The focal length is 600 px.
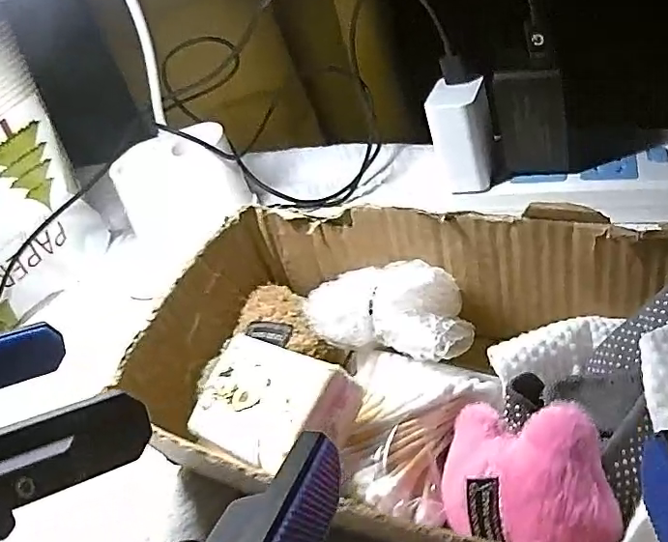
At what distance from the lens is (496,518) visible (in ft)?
0.544

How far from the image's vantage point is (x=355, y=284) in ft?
0.849

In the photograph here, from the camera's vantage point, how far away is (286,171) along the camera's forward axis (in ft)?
1.515

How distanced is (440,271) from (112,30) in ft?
1.489

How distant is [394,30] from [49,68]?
362 mm

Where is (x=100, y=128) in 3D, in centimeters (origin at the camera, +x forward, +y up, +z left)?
(61.2, 15.3, 26.5)

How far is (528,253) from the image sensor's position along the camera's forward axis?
233 millimetres

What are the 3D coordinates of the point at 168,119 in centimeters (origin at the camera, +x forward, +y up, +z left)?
(41.3, 10.7, 12.4)

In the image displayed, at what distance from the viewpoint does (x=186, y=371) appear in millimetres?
279

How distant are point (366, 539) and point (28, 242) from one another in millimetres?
325

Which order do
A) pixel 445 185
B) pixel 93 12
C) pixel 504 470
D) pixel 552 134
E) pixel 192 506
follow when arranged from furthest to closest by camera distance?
pixel 93 12 > pixel 445 185 > pixel 552 134 > pixel 192 506 > pixel 504 470

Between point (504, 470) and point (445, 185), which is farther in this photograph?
point (445, 185)

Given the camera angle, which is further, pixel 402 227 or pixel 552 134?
pixel 552 134

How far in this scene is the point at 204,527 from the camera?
248mm

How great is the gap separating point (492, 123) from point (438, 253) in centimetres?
10.8

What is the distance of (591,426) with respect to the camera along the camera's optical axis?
0.518ft

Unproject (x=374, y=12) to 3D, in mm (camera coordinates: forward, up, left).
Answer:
(520, 240, -28)

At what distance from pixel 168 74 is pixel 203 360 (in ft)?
1.142

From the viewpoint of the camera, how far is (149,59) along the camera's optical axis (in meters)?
0.370

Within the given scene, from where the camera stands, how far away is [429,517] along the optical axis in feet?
0.626

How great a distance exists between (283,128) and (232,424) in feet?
1.387

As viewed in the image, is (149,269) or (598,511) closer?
(598,511)

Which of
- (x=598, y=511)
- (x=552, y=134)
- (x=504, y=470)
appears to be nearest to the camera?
(x=598, y=511)
